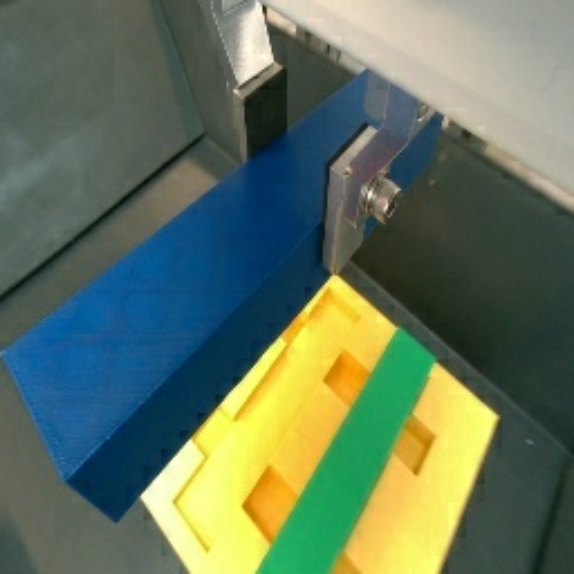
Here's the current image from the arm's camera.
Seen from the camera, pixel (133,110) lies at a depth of 47.1 centimetres.
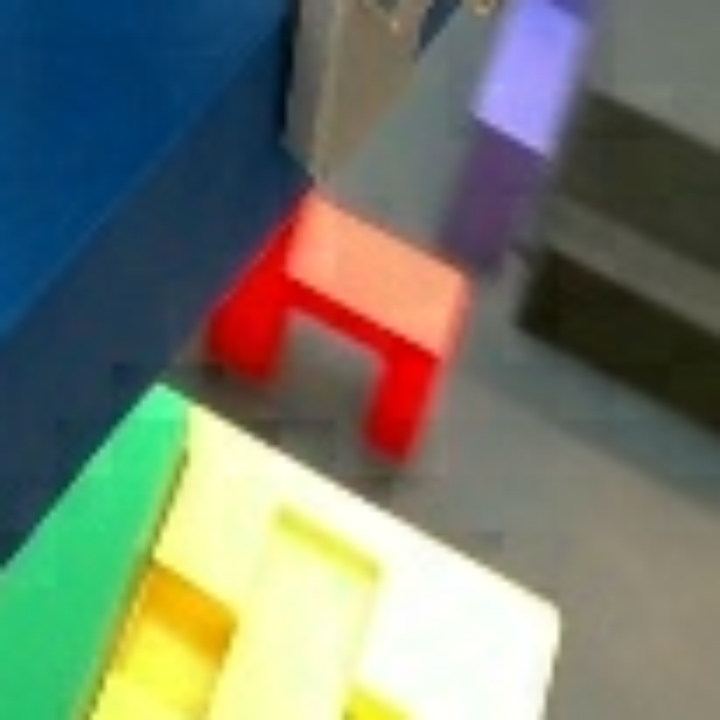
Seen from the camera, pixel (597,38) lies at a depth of 57.8 centimetres.
